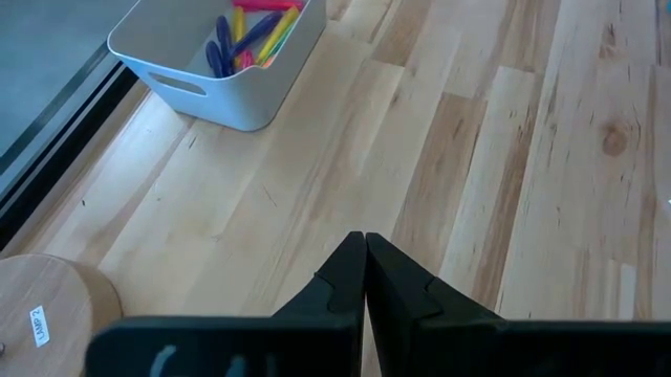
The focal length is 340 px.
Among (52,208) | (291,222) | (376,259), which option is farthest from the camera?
(52,208)

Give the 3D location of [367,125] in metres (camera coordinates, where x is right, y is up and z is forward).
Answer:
(0.028, 0.063, 0.322)

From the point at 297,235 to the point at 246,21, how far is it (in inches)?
10.55

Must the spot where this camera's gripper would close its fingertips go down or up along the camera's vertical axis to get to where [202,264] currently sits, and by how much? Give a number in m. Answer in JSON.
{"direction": "down", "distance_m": 0.041}

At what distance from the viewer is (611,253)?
25.3 cm

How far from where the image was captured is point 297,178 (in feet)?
1.00

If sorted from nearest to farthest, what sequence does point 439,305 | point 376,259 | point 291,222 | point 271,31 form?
point 439,305 < point 376,259 < point 291,222 < point 271,31

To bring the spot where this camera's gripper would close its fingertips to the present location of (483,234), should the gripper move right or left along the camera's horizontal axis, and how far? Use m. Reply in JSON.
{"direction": "right", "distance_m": 0.105}

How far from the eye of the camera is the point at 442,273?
0.26 meters

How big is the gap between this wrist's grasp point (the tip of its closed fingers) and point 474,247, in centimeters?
18.4

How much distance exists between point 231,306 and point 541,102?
1.075 feet

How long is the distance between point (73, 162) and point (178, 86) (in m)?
0.13

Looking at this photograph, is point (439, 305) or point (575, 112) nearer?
point (439, 305)

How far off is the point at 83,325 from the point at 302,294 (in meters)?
0.25

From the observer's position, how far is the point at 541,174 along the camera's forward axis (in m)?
0.28

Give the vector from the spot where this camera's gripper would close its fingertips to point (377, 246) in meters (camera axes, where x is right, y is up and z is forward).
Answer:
(0.001, 0.004, -0.015)

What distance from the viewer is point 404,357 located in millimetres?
67

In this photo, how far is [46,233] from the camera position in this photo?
0.995ft

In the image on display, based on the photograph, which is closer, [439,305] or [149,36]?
[439,305]

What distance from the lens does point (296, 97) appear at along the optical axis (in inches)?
13.55

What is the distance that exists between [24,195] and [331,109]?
295 millimetres

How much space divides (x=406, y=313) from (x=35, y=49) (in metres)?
2.23

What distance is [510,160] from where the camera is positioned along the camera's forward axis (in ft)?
0.96

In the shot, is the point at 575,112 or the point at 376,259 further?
the point at 575,112

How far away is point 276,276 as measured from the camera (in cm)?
26.9

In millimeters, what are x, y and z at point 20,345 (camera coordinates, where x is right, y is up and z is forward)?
(-218, -105, 232)

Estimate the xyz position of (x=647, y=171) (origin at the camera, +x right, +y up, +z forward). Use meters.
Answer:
(0.255, 0.017, 0.277)
